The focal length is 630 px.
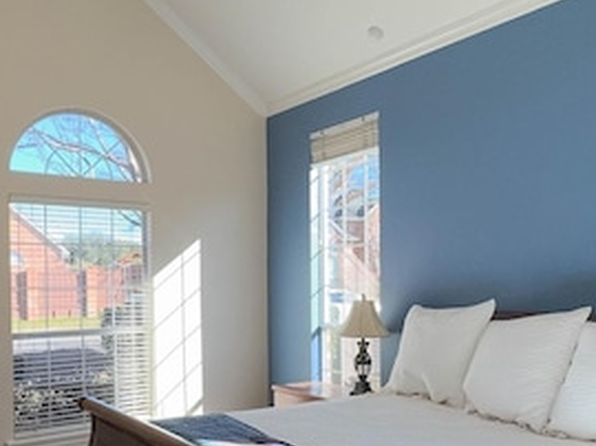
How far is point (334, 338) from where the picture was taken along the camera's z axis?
180 inches

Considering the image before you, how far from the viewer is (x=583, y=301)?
3090mm

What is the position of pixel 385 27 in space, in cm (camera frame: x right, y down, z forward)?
(51, -114, 397)

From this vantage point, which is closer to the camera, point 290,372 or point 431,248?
point 431,248

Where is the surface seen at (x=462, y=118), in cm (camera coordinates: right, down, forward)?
(92, -57, 372)

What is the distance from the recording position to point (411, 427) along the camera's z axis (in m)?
2.55

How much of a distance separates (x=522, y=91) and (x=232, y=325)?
2661mm

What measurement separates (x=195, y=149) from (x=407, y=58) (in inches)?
66.8

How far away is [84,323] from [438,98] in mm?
2746

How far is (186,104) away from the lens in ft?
15.8

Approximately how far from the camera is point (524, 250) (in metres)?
3.37

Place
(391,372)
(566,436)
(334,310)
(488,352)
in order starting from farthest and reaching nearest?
(334,310)
(391,372)
(488,352)
(566,436)

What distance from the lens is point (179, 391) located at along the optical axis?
4.57 meters

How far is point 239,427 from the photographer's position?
244 centimetres

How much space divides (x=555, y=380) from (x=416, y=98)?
2.02 metres

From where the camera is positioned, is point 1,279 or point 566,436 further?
point 1,279

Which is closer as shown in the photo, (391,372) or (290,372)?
(391,372)

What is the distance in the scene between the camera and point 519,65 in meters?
3.46

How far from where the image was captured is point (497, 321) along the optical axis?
3084mm

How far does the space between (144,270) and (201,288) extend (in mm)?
473

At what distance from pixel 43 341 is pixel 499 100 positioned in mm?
3199

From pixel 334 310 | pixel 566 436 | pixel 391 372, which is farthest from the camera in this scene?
pixel 334 310

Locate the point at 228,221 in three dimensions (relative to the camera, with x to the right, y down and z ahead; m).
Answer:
(-0.56, 0.02, 4.93)
